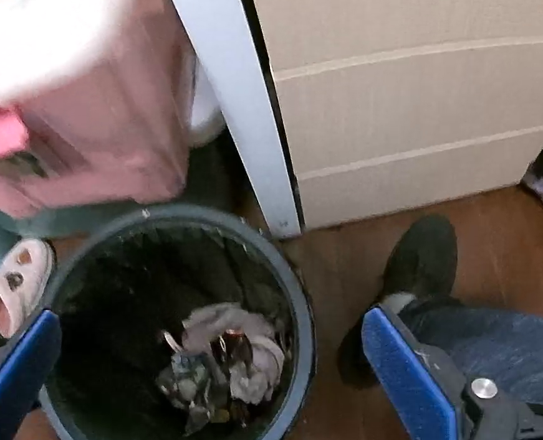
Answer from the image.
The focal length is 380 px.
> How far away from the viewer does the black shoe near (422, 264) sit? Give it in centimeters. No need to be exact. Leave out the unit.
52
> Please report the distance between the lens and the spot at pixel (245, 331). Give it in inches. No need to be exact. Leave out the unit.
21
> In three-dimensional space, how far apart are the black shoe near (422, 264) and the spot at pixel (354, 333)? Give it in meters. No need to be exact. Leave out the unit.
0.14
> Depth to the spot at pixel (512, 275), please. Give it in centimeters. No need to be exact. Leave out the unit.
57
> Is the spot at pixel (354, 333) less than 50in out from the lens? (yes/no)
yes
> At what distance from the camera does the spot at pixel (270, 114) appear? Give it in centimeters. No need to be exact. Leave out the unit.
38
